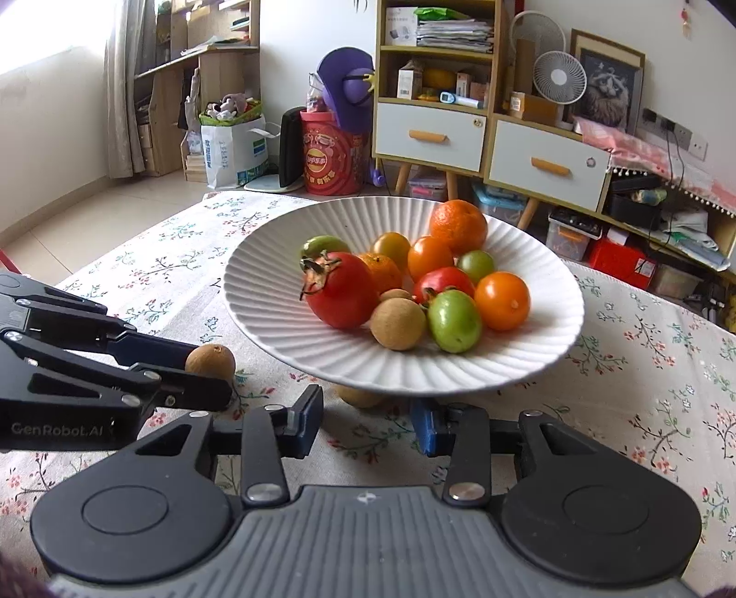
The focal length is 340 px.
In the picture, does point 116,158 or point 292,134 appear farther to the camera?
point 116,158

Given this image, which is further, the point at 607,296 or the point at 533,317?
the point at 607,296

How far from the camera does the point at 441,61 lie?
3.027 ft

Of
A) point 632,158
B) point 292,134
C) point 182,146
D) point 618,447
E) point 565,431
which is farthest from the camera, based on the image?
point 182,146

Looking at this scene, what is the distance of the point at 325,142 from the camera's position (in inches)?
45.59

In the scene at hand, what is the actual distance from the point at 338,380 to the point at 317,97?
4.405ft

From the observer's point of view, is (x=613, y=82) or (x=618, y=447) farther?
(x=613, y=82)

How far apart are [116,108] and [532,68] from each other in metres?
2.10

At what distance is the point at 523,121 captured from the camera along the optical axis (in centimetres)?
78.6

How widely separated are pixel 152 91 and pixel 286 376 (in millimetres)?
2260

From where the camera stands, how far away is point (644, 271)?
811mm

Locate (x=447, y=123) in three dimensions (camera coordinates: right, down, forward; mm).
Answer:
(248, -570, 897)

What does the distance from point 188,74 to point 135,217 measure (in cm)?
98.6

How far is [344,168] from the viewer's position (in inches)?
48.29

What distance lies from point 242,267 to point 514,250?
18.1cm

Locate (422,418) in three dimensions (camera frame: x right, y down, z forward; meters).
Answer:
(0.018, 0.033, 0.103)

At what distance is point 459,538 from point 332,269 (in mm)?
129

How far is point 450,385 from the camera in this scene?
109 millimetres

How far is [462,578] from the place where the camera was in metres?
0.04

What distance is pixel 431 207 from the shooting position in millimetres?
267

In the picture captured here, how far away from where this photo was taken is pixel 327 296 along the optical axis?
0.515ft

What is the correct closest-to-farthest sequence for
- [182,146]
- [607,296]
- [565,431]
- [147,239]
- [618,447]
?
1. [565,431]
2. [618,447]
3. [607,296]
4. [147,239]
5. [182,146]

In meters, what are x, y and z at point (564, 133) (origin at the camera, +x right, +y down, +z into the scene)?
(0.563, -0.506, 0.747)
